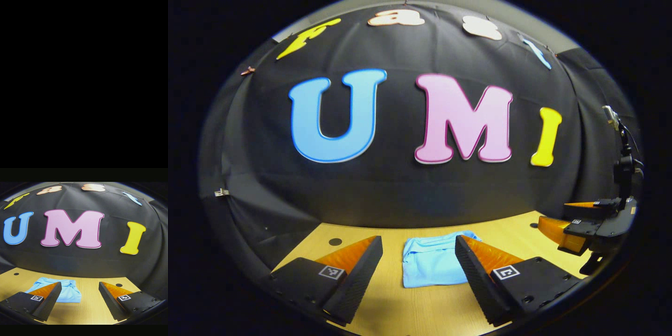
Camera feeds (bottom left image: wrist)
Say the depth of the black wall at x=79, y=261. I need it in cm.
46.4 centimetres
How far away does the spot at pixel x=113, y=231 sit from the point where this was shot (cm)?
39.0 centimetres
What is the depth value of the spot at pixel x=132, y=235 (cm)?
39.8 centimetres
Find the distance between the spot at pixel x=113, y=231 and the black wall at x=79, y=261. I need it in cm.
31.2 centimetres
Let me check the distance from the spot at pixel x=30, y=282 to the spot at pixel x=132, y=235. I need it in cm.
85.7 centimetres
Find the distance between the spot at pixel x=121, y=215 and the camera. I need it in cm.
34.5 centimetres
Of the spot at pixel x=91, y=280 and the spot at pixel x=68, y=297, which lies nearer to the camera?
the spot at pixel x=68, y=297
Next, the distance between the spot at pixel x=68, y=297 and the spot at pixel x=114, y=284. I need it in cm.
37.3 centimetres
